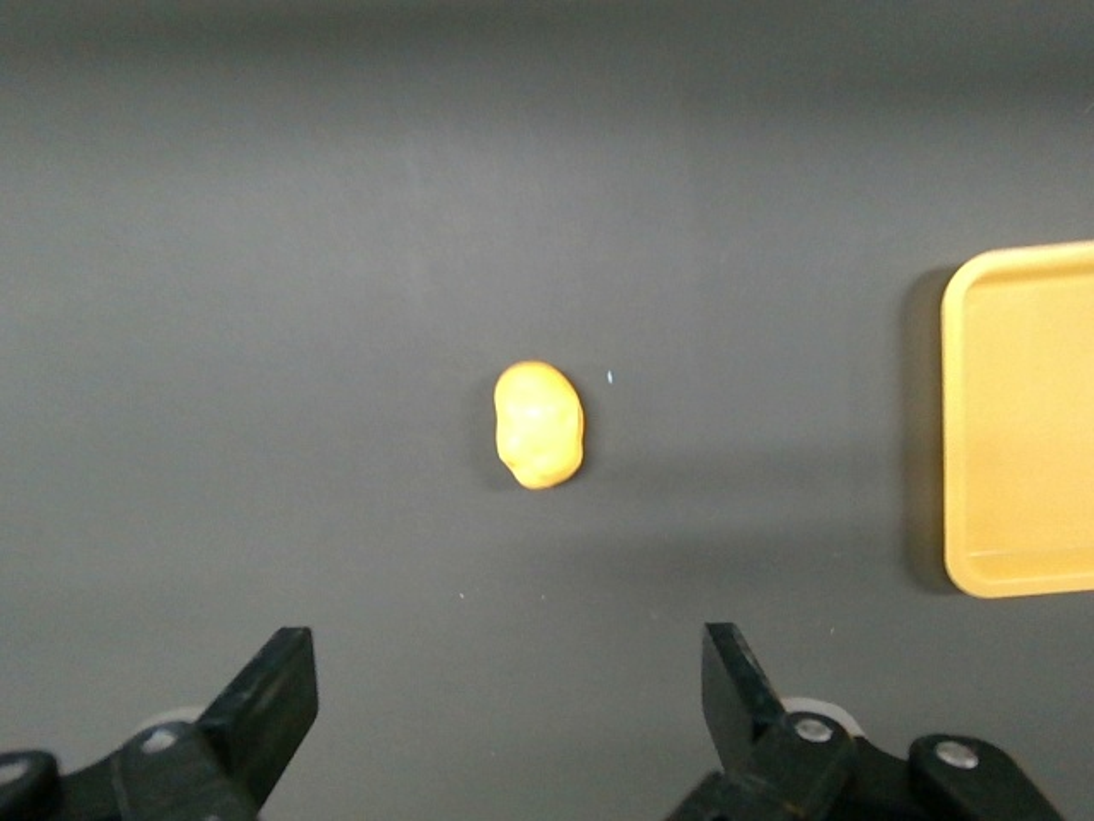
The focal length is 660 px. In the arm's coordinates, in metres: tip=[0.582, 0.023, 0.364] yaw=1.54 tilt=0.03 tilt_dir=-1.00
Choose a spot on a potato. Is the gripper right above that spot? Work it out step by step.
Potato: at (539, 426)
Going straight down, the gripper lands at: (550, 456)
Offset right in the picture ≈ -0.008 m
Offset up in the picture ≈ 0.022 m
Picture right, in the arm's axes = (cos(yaw), sin(yaw)) = (cos(1.54), sin(1.54)) = (0.031, 1.000)
Picture up, in the arm's axes = (-sin(yaw), cos(yaw)) = (-1.000, 0.031)
Move = offset right × picture right + offset up × picture up = -0.008 × (0.031, 1.000) + 0.022 × (-1.000, 0.031) = (-0.022, -0.007) m
Goal = tip + move = (0.582, 0.023) + (-0.022, -0.007) = (0.560, 0.016) m
Length of the move = √((-0.022)² + (-0.007)²) = 0.023 m
Lined up (within 0.02 m)? 0.023 ≥ 0.02, so no
